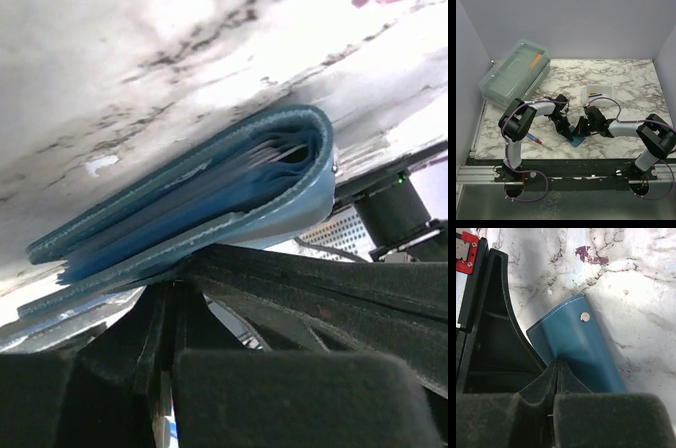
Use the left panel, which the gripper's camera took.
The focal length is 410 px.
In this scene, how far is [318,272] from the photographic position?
4.50 inches

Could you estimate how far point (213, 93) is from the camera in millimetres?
61

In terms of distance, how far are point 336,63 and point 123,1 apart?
50 millimetres

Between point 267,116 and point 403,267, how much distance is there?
2.46 inches

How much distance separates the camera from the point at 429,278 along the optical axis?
4.37 inches

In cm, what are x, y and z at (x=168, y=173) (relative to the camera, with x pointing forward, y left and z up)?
(8.2, 1.1, 1.0)

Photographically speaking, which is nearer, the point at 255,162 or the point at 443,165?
the point at 255,162

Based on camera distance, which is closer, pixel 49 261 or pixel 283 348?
pixel 49 261

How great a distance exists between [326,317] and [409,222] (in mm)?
349

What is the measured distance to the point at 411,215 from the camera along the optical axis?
0.42m

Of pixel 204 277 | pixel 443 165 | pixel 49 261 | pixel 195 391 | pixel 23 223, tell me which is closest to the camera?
pixel 195 391

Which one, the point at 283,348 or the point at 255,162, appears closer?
the point at 255,162

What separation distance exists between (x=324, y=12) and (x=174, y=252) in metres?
0.06

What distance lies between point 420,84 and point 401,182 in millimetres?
325

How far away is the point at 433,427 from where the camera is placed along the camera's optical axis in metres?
0.03

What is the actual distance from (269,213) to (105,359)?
0.04 metres

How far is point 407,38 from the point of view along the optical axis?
0.08m

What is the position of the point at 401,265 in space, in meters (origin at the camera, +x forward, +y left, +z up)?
(0.114, -0.048, -0.011)

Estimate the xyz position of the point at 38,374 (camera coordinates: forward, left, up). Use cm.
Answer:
(3.1, 1.5, -1.2)

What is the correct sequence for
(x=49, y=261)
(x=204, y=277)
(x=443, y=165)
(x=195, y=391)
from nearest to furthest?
(x=195, y=391) < (x=49, y=261) < (x=204, y=277) < (x=443, y=165)

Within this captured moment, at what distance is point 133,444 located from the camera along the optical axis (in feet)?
0.20

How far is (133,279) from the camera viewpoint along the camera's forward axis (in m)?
0.10

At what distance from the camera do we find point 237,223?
8.8cm
